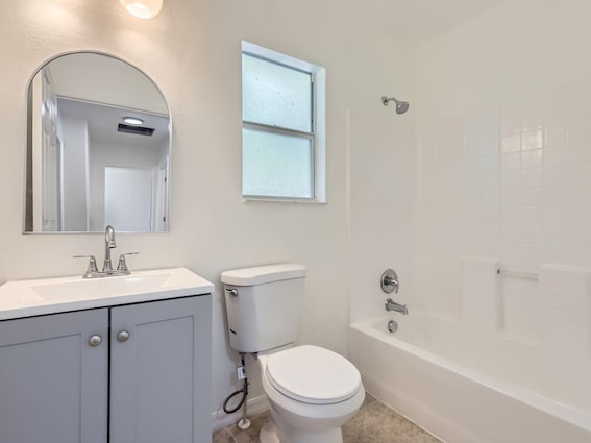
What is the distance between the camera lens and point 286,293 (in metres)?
1.56

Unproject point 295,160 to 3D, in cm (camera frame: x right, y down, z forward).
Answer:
(0, -40, 201)

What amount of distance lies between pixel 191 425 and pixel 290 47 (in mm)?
1916

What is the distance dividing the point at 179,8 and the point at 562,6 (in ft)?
6.56

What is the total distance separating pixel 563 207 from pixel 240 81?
1858mm

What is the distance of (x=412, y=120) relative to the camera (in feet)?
7.78

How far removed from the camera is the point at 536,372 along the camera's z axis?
166 cm

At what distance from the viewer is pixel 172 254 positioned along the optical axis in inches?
57.9

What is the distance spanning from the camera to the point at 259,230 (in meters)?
1.71

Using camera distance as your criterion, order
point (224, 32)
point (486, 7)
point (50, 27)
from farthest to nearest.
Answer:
1. point (486, 7)
2. point (224, 32)
3. point (50, 27)

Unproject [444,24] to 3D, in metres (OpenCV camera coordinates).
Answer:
(1.02, -1.35, 2.09)

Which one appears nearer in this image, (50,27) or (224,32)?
(50,27)

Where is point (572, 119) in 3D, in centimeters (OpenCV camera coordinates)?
(146, -54, 159)

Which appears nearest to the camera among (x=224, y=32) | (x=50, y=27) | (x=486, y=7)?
(x=50, y=27)

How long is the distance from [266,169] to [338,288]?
35.3 inches

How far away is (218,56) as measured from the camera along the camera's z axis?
1.58 metres

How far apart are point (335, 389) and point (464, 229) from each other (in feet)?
4.92

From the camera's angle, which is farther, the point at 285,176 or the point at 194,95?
the point at 285,176

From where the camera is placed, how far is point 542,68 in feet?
5.61

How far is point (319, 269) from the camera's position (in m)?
1.93

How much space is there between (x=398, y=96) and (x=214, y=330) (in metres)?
2.06

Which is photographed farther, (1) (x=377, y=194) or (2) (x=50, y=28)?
(1) (x=377, y=194)

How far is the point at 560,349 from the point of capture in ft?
5.17
